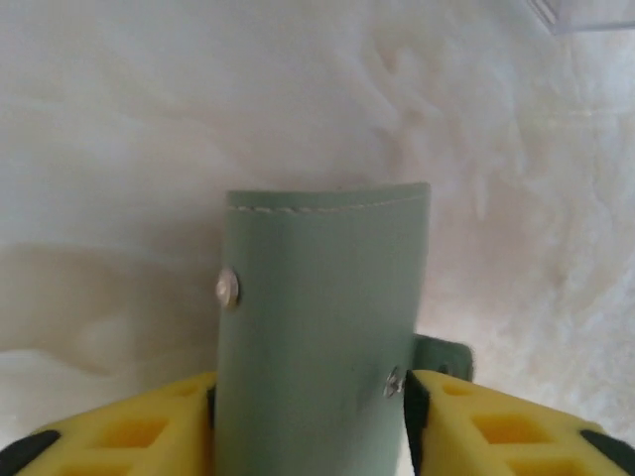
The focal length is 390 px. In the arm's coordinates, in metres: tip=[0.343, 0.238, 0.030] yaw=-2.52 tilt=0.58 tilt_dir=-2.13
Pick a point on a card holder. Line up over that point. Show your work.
Card holder: pixel (317, 317)
Going straight down, the gripper lands at: (320, 389)
Offset right in the picture ≈ -0.009 m
Offset up in the picture ≈ 0.026 m
Picture right, in the arm's axes = (cos(yaw), sin(yaw)) = (cos(-2.52), sin(-2.52)) = (-0.813, -0.582)
Picture up, in the arm's axes = (-sin(yaw), cos(yaw)) = (0.582, -0.813)
Move = offset right × picture right + offset up × picture up = -0.009 × (-0.813, -0.582) + 0.026 × (0.582, -0.813) = (0.022, -0.016) m
Target = tip + move = (0.343, 0.238) + (0.022, -0.016) = (0.365, 0.222) m
Length of the move = √(0.022² + (-0.016)²) = 0.027 m
Lined up already (within 0.02 m)? 0.027 ≥ 0.02, so no
